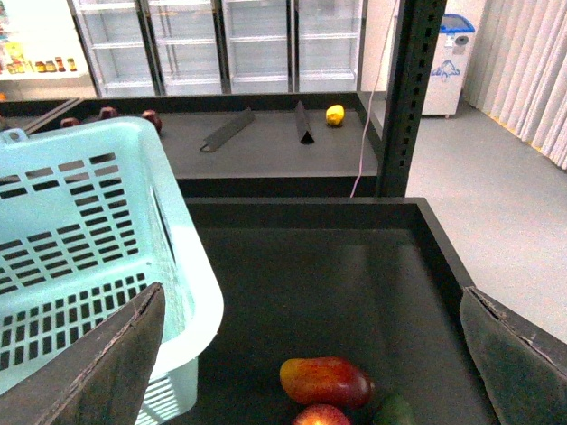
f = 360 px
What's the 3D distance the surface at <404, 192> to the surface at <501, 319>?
779 mm

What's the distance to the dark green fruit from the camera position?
420 mm

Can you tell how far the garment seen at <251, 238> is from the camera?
Not in frame

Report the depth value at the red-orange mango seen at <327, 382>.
462 mm

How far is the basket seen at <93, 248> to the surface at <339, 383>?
353 mm

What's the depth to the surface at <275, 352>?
544 mm

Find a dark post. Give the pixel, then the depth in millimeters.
<410, 96>, 693 mm

